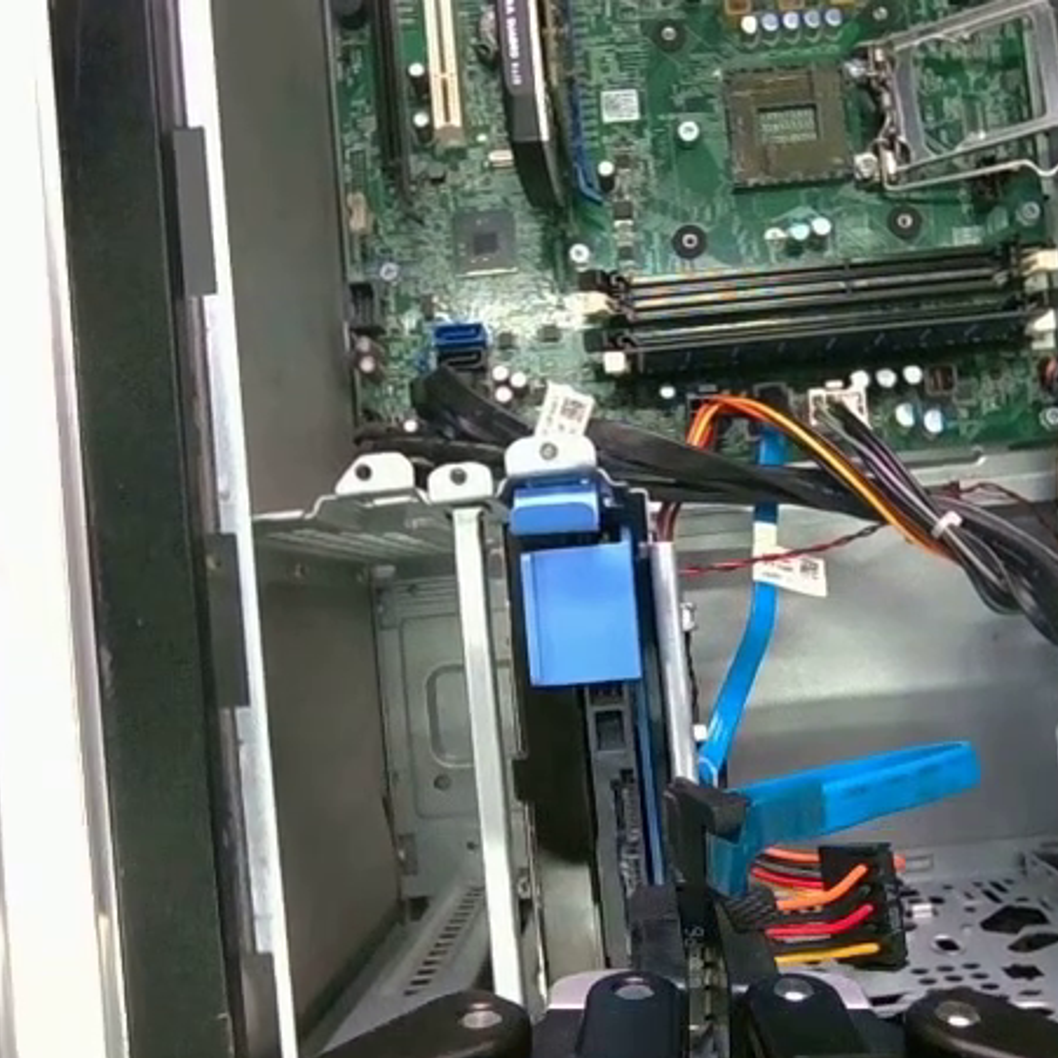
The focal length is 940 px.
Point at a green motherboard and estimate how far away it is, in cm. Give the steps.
Position in the image: (714, 123)
Edges: (346, 224), (1047, 224)
Span in the image = 1047 - 346 = 701 px
Real span ~ 24.3 cm
Distance = focal length * real span / span in the image = 940 * 24.3 / 701 = 32.6 cm
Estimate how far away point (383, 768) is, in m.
0.317
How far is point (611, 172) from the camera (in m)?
0.314
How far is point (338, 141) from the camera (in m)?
0.324
